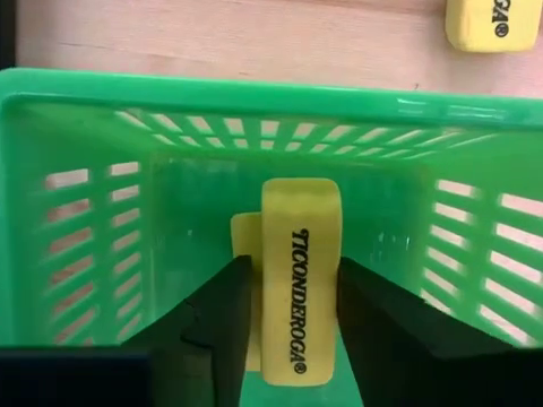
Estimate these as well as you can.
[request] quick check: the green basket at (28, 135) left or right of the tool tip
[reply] left
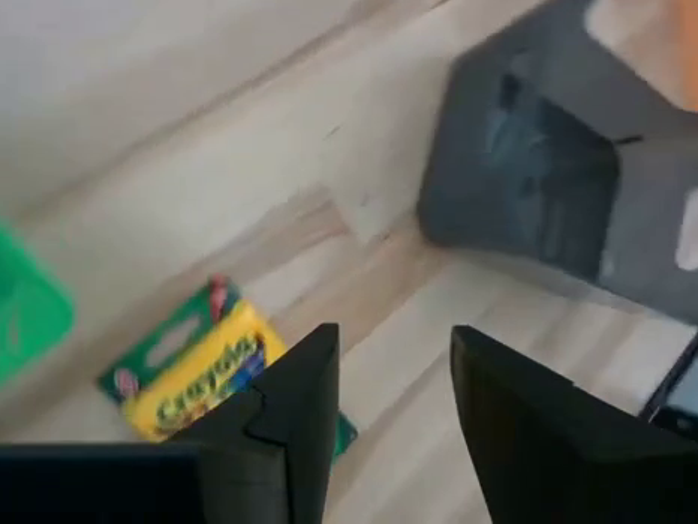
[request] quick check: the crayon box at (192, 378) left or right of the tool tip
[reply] left
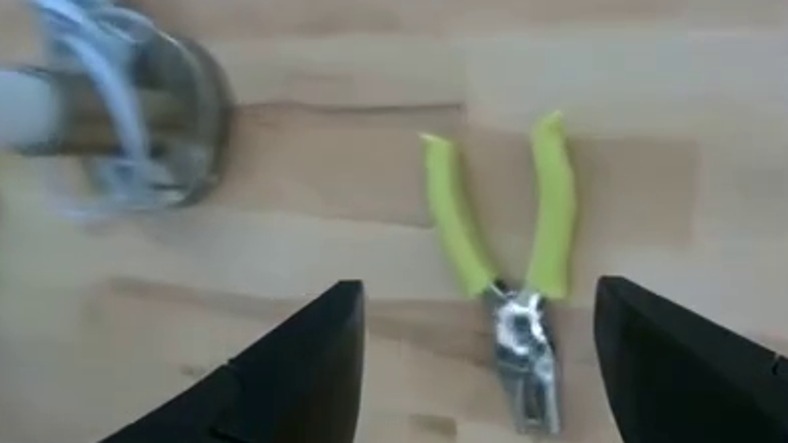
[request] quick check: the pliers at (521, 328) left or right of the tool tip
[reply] right
